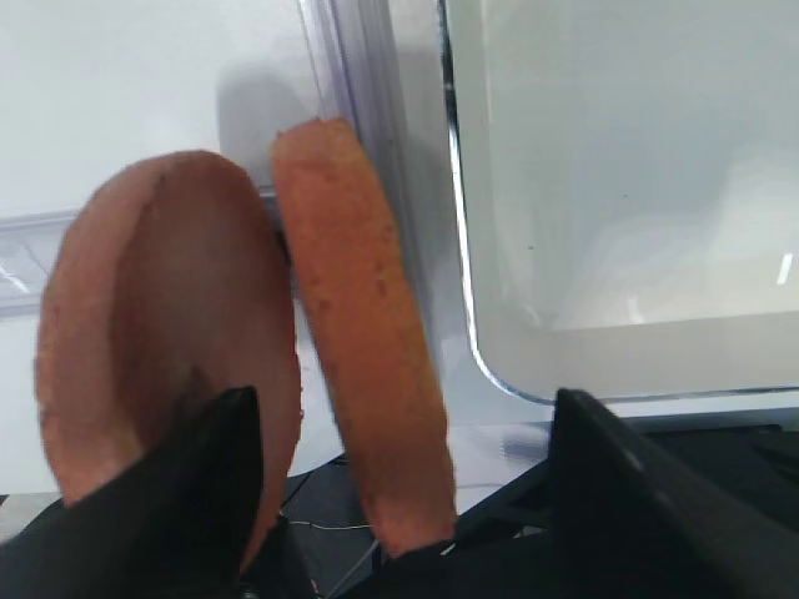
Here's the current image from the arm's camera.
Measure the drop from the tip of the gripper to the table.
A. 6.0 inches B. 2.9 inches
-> B
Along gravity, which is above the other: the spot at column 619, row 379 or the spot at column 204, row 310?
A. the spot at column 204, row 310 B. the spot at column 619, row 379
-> A
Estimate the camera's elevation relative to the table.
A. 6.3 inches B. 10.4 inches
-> A
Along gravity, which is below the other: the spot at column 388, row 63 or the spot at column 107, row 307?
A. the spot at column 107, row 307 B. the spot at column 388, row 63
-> B
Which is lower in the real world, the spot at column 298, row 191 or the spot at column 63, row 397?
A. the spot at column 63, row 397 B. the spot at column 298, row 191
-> B
